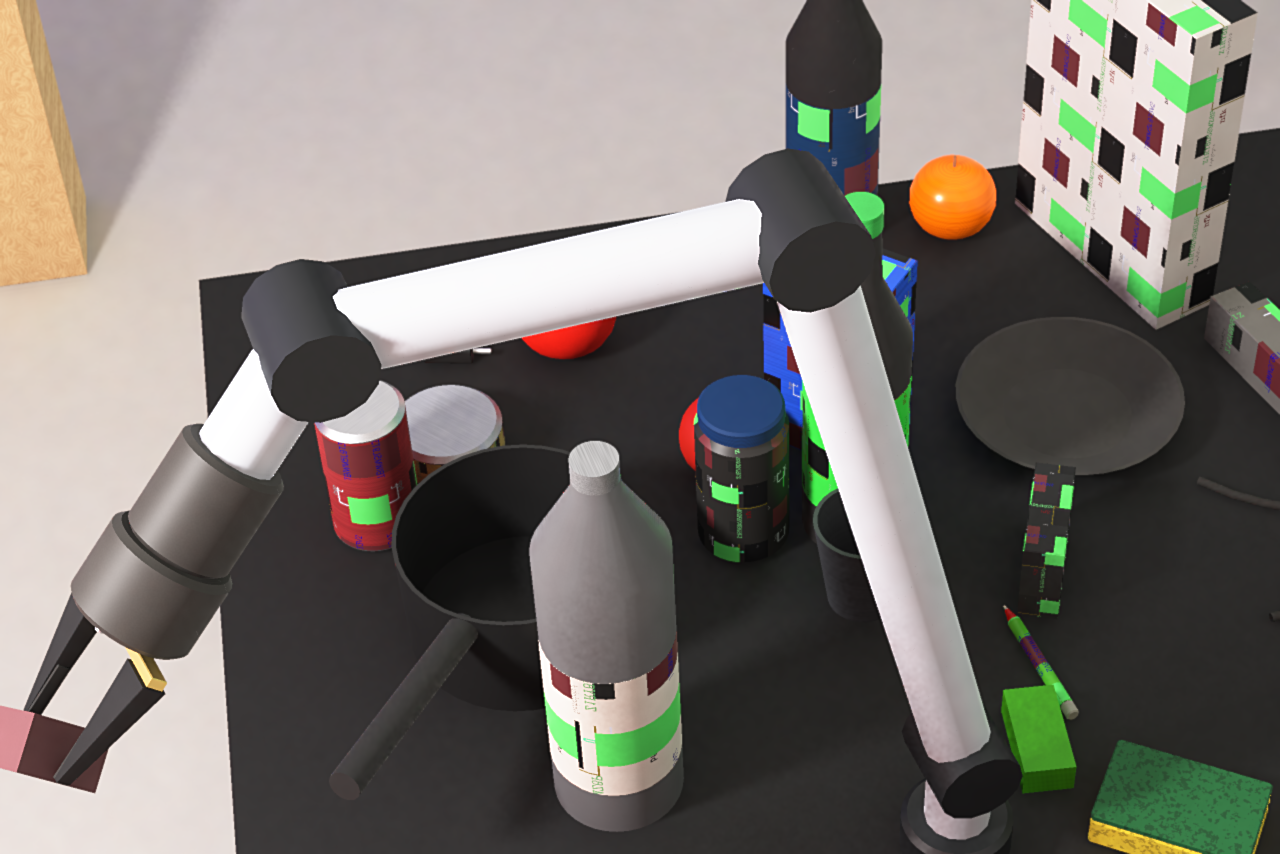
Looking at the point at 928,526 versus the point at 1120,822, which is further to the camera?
the point at 1120,822

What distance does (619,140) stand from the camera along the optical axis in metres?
3.271

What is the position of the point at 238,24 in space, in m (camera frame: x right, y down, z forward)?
(-0.552, -0.554, 3.486)

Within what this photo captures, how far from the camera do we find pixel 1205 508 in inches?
73.78

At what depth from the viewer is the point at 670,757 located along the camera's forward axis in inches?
65.55

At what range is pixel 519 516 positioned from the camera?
1.863m

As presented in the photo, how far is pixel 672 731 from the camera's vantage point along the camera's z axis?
165.1cm

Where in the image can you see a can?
(451,425)

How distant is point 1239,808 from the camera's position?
5.399 feet

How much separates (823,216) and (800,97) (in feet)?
2.626

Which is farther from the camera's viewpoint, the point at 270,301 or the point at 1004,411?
the point at 1004,411

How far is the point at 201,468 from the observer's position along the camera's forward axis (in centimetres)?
123.9

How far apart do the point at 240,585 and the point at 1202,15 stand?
81.3 cm

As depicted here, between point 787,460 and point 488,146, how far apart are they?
1546mm

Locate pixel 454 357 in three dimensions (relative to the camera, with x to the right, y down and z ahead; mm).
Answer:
(-147, -55, 2010)

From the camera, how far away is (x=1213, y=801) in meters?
1.650

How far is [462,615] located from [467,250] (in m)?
0.493

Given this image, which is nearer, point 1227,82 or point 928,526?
point 928,526

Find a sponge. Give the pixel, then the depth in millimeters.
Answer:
(1176,805), 1649 millimeters
